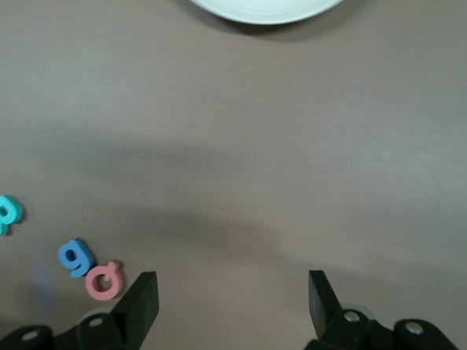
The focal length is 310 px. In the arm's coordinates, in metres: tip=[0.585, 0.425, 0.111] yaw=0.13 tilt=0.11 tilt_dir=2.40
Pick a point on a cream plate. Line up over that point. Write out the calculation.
Cream plate: at (252, 1)
Going straight down, the gripper lands at: (248, 229)
Gap right in the picture ≈ 0.006 m
Gap up in the picture ≈ 0.201 m
Picture right, in the arm's axes = (cos(yaw), sin(yaw)) = (cos(0.13), sin(0.13)) = (0.992, 0.130)
Picture up, in the arm's axes = (-sin(yaw), cos(yaw)) = (-0.130, 0.992)
Move = gap right × picture right + gap up × picture up = 0.006 × (0.992, 0.130) + 0.201 × (-0.130, 0.992) = (-0.020, 0.200) m
New position = tip + move = (0.585, 0.425) + (-0.020, 0.200) = (0.565, 0.625) m
Distance to move = √((-0.020)² + 0.200²) = 0.201 m
Already lined up (within 0.02 m)? 0.201 ≥ 0.02, so no
